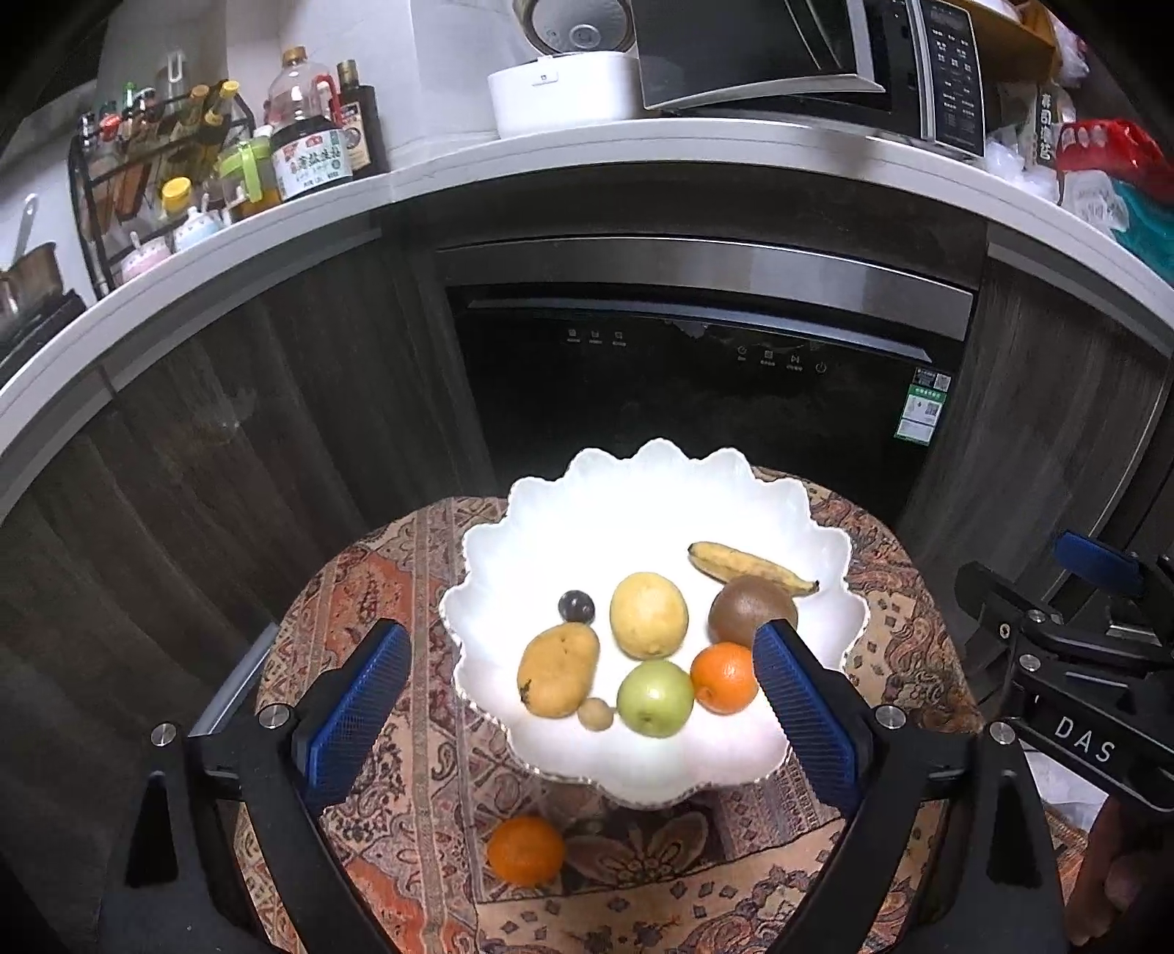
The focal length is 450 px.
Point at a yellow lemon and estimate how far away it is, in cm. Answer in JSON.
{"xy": [648, 613], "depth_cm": 27.9}
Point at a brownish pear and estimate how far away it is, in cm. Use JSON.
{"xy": [558, 670], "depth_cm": 27.0}
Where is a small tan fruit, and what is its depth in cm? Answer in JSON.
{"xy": [595, 714], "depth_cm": 26.3}
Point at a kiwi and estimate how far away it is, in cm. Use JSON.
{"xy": [750, 607], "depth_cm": 27.2}
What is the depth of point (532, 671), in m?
0.269
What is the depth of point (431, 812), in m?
0.236
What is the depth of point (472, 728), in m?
0.285
